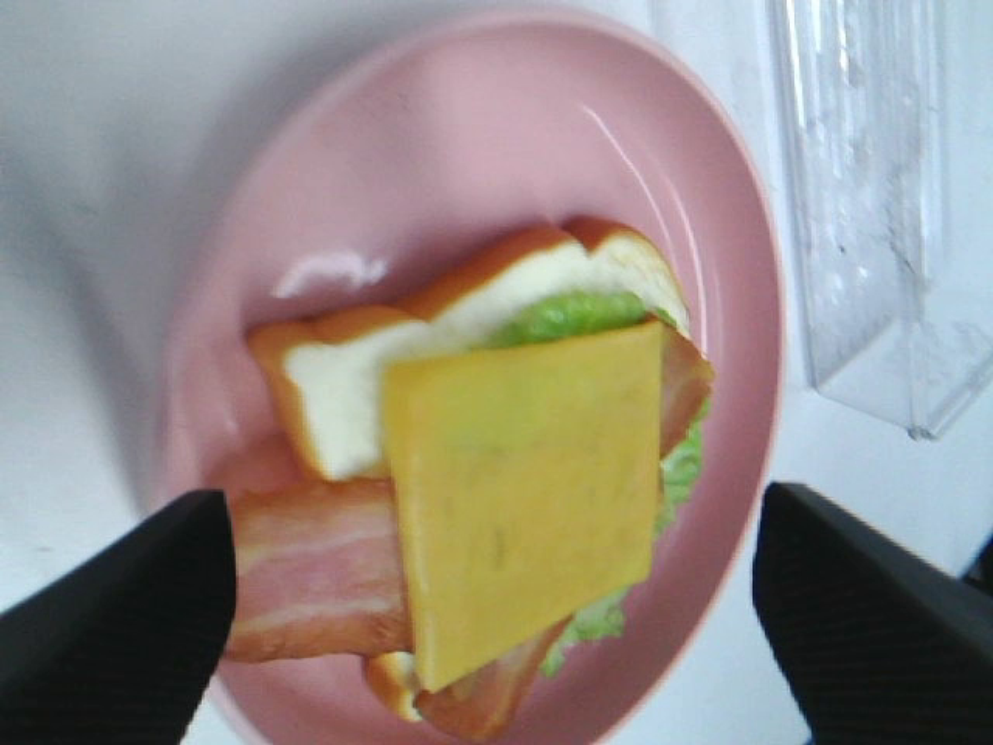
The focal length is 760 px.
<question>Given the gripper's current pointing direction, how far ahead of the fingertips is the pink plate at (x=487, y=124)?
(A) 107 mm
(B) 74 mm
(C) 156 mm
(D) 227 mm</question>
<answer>(A)</answer>
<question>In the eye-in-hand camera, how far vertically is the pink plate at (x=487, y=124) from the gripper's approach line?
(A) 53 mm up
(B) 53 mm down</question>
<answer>(A)</answer>
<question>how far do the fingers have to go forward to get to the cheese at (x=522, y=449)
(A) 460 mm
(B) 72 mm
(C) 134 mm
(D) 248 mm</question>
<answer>(B)</answer>
